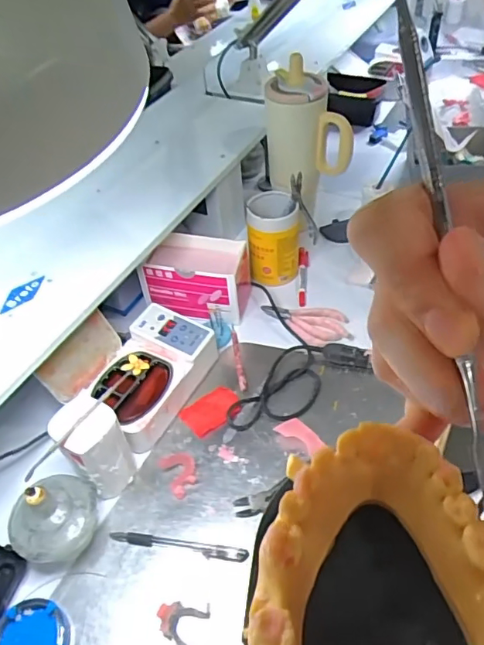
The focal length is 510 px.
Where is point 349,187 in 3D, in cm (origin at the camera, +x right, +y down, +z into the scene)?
(21.2, -26.5, 99.7)

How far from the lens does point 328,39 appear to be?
4.460 feet

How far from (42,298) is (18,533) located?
0.283 metres

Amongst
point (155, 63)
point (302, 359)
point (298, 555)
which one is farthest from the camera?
point (155, 63)

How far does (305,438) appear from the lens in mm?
651

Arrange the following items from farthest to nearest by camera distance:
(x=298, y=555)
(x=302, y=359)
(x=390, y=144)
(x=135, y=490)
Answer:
(x=390, y=144)
(x=302, y=359)
(x=135, y=490)
(x=298, y=555)

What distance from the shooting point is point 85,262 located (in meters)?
0.667

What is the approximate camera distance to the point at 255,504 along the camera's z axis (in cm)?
59.3

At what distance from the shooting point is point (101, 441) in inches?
21.26

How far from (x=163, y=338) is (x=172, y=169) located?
0.298 m

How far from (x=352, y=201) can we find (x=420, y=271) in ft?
2.959

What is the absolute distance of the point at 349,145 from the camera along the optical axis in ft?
2.696

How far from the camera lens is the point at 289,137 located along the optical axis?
0.789 metres

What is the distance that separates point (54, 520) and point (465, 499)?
1.662ft

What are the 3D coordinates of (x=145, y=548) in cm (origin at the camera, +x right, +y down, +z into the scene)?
(-10.8, 25.4, 56.9)

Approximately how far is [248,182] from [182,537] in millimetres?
717

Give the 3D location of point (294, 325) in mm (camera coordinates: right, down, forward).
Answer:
(80, 4, 769)

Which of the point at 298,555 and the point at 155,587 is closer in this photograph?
the point at 298,555

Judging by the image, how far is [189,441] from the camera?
2.172 ft

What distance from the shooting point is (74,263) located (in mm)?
662

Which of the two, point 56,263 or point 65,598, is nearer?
point 65,598

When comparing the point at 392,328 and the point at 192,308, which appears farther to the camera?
the point at 192,308

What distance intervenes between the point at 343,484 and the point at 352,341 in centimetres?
62.5
